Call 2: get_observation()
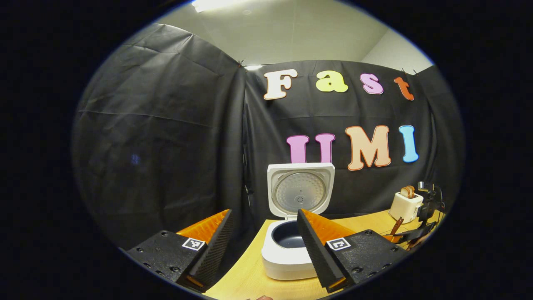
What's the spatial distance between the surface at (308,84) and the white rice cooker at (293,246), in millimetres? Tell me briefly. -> Just about 1126 millimeters.
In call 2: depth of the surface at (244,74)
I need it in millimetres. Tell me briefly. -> Somewhere near 1052 millimeters.
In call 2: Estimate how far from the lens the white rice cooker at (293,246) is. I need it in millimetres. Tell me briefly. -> Depth: 386 millimeters.
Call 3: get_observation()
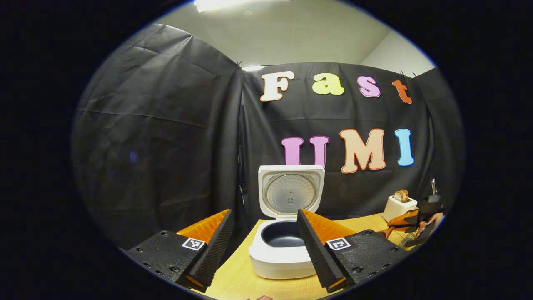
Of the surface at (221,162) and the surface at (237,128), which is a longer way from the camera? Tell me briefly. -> It would be the surface at (237,128).
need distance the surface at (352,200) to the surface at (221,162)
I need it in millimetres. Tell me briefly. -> ~906 millimeters
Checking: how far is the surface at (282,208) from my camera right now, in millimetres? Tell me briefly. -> It's about 518 millimeters away.
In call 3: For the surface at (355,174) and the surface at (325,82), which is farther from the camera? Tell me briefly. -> the surface at (325,82)
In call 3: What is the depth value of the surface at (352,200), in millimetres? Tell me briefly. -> Roughly 676 millimeters.
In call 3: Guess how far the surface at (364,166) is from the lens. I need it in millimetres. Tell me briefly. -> It's roughly 662 millimeters from the lens.
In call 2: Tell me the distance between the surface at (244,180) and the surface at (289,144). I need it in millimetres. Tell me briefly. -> It comes to 436 millimeters.
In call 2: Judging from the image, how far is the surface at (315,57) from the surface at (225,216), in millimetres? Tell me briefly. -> Approximately 1421 millimeters.
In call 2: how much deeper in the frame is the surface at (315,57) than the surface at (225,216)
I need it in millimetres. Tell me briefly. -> Just about 758 millimeters.
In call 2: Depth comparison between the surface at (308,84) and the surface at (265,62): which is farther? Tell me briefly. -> The surface at (265,62), I'd say.
